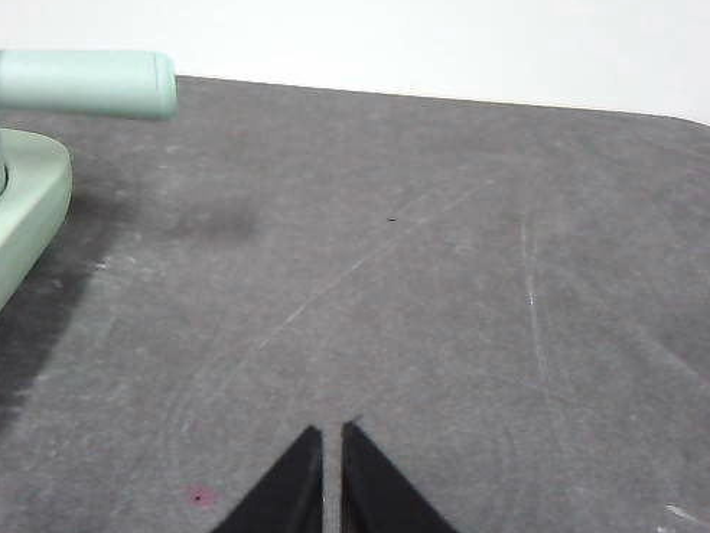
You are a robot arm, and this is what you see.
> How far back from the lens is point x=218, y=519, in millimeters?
237
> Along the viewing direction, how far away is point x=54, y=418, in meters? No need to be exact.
0.27
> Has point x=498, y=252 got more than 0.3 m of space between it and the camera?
yes
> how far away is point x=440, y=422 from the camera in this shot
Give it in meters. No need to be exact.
0.29
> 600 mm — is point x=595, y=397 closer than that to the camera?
yes
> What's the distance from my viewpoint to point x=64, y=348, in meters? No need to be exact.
0.31
